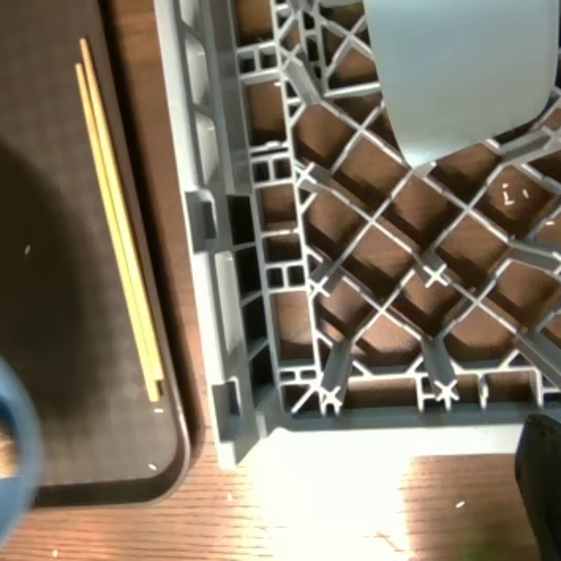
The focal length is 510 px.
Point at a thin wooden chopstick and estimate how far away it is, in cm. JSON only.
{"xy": [133, 286], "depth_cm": 35.8}
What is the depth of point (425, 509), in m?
0.34
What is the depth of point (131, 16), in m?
0.34
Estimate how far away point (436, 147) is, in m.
0.17
